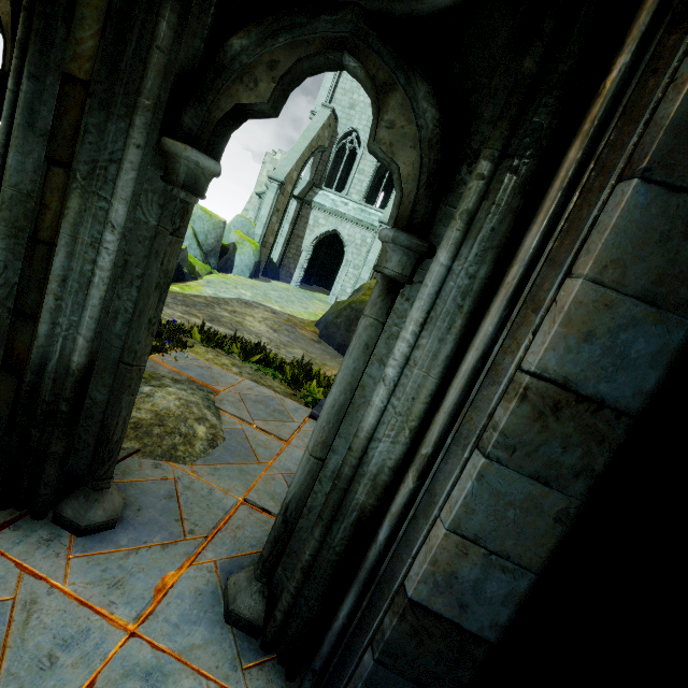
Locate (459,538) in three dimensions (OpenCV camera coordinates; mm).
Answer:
(411, 690, 1224)

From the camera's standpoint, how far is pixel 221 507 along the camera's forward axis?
2.62 metres

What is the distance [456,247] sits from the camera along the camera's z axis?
4.54 ft

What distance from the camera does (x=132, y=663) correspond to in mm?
1566

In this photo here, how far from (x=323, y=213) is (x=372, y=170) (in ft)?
14.5

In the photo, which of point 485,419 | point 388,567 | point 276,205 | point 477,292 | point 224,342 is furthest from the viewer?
point 276,205

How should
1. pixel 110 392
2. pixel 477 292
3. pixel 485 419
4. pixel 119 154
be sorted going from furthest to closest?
pixel 110 392, pixel 119 154, pixel 477 292, pixel 485 419

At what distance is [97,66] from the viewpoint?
1.60 metres

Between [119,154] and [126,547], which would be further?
[126,547]

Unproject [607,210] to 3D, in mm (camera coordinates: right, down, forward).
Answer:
(803, -407, 1047)

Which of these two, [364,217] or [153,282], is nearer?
[153,282]

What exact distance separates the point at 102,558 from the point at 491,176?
108 inches

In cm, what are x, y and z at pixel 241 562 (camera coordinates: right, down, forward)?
(-67, 144, 226)

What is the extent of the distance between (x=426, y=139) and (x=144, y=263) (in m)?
1.50

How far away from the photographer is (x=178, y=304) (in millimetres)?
8789

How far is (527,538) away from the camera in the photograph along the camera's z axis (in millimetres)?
1181

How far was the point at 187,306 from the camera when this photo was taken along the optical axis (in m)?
8.95

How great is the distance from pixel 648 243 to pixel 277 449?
339cm

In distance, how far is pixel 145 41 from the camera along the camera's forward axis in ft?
4.99

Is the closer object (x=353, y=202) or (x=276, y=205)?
(x=276, y=205)

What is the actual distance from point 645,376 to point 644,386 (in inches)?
1.2

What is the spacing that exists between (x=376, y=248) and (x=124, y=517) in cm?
1872

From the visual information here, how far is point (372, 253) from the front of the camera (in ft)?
64.1
